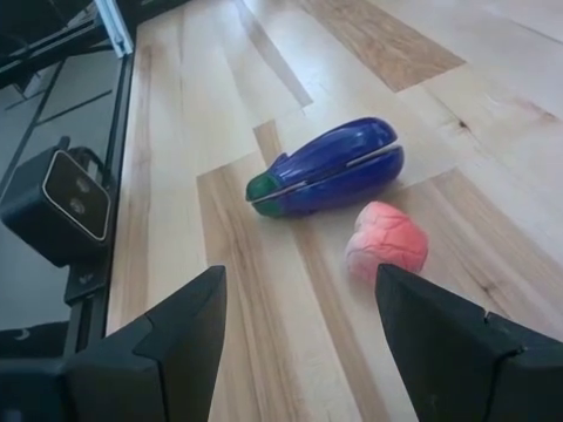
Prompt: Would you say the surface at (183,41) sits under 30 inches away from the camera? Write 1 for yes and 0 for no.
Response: 1

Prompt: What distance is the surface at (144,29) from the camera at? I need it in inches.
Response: ~19.4 inches

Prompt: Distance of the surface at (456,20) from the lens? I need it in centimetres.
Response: ~26.5 centimetres

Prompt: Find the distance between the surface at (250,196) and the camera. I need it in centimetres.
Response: ~17.9 centimetres

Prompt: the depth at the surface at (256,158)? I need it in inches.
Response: ~8.9 inches

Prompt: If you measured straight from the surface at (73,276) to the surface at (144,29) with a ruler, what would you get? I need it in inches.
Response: ~16.0 inches

